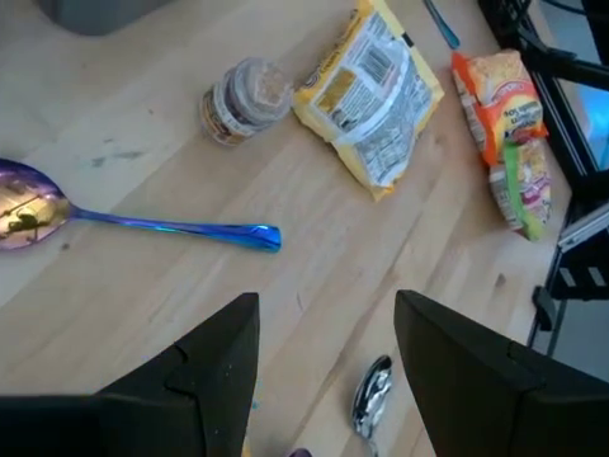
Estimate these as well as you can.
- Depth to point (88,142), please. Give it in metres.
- Around 0.219 m.
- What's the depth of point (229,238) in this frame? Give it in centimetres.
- Around 25.5 cm.
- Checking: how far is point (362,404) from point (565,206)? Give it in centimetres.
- Around 48.8 cm.
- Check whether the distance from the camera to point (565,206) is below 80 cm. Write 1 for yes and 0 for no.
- 1
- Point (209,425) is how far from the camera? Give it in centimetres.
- Around 6.3 cm.
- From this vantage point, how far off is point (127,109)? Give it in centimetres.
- Around 23.4 cm.
